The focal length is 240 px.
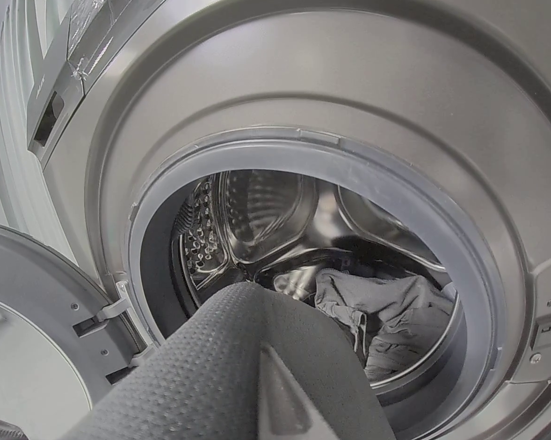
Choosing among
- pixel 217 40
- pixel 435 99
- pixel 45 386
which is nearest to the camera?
pixel 435 99

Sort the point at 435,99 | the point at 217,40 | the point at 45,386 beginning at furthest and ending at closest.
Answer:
1. the point at 45,386
2. the point at 217,40
3. the point at 435,99

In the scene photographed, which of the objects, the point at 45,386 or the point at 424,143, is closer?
the point at 424,143

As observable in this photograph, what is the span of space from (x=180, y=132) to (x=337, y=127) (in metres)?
0.101

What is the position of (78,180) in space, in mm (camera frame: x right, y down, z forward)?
(-216, -44, 212)

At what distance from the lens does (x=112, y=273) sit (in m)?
0.257

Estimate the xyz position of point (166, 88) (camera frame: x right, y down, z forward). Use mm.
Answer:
(-70, -88, 137)

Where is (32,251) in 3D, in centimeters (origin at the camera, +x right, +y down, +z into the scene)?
(-27.5, 4.0, 19.1)

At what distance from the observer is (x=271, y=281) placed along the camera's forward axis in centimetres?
54.1

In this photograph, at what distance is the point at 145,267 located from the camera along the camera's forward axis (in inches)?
8.46

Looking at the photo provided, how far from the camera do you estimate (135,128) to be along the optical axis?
160 millimetres

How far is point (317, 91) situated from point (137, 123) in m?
0.135

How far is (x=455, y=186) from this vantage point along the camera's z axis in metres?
0.100

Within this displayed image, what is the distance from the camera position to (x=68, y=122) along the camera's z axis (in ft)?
0.599

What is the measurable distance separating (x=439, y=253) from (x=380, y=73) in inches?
3.49

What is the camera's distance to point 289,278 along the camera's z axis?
0.520 meters

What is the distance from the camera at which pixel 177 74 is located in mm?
130

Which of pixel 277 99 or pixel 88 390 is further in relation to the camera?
pixel 88 390

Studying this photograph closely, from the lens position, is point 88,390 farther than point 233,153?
Yes

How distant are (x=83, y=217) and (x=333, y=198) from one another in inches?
14.29

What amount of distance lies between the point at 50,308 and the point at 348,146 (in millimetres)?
327

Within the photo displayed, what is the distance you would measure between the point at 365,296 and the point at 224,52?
1.006 ft

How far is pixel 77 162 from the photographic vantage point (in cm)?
20.0
